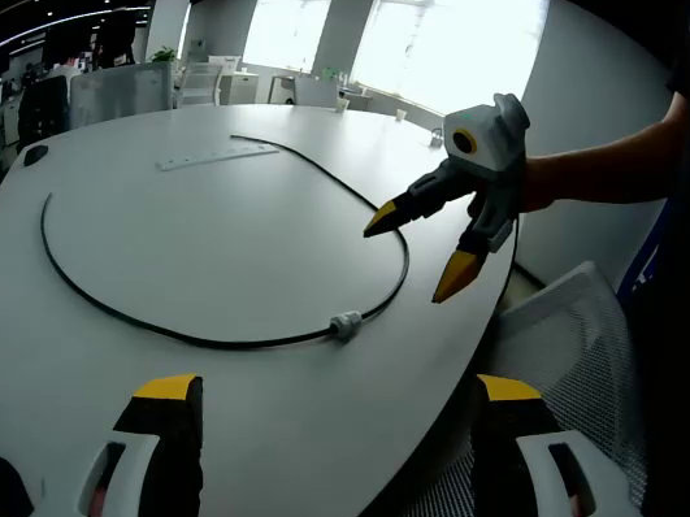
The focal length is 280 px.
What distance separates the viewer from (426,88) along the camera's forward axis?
236.3cm

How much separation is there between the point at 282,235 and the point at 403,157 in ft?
2.31

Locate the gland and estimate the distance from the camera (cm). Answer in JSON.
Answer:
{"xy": [345, 325], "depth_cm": 26.2}

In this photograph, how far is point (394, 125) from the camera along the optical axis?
160.2cm

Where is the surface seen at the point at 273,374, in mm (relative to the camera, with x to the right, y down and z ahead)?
(-61, 100, 215)

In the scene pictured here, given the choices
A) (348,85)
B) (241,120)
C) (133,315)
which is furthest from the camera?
(348,85)

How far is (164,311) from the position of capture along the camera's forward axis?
222 mm

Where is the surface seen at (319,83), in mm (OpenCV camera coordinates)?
(-154, -1090, 1461)

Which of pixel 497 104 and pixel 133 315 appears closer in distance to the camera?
pixel 497 104

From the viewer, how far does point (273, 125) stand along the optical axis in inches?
32.66

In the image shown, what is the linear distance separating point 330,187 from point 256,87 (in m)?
3.66

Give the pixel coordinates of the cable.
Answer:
[230, 344]

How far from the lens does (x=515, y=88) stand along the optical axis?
5.847ft

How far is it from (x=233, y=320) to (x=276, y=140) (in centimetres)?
60.0

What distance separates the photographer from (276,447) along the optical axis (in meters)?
0.17

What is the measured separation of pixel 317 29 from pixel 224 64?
4.470 ft

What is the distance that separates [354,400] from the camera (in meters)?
0.22

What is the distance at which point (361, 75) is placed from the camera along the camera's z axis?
276.3 centimetres

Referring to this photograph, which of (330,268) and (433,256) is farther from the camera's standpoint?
(433,256)
